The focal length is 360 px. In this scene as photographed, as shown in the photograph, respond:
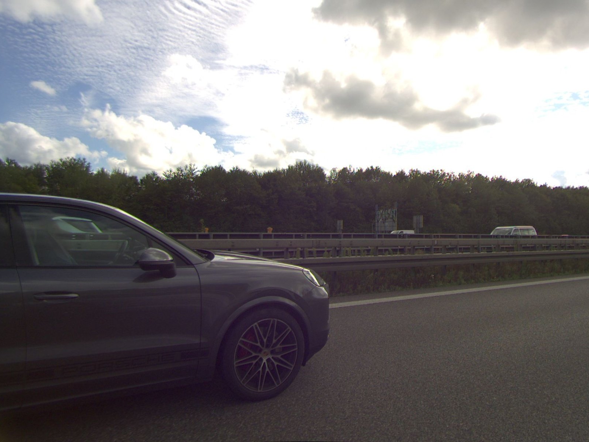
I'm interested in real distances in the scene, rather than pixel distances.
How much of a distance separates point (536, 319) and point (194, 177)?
74574mm

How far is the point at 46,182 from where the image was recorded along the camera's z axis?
6888 cm

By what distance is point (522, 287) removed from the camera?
29.0ft

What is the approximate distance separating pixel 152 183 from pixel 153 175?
6.58ft

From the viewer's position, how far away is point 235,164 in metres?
74.3

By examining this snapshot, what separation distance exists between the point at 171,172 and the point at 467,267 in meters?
70.8

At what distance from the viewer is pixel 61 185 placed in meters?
64.9

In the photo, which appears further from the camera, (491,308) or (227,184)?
(227,184)

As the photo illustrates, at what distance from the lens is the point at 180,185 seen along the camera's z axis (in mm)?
69370

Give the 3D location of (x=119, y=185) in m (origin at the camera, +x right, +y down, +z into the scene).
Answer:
(-33.41, -6.57, 70.50)

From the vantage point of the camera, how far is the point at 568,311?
6419 mm

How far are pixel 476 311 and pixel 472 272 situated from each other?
4.87 m

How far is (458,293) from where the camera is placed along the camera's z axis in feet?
26.4

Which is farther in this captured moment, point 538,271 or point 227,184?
point 227,184

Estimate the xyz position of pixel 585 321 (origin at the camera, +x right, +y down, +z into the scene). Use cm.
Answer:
(470, 156, 568)

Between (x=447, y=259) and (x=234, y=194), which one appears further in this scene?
(x=234, y=194)

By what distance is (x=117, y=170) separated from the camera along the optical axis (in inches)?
2916

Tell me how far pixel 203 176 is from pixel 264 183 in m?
12.8

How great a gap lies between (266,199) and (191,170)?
642 inches

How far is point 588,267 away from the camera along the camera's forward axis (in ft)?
43.9

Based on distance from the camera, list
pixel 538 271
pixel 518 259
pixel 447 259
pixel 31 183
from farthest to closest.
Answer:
pixel 31 183
pixel 518 259
pixel 538 271
pixel 447 259

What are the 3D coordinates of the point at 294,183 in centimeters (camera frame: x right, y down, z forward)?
(10, -755, 7683)

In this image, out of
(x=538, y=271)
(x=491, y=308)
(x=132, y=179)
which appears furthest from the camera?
(x=132, y=179)
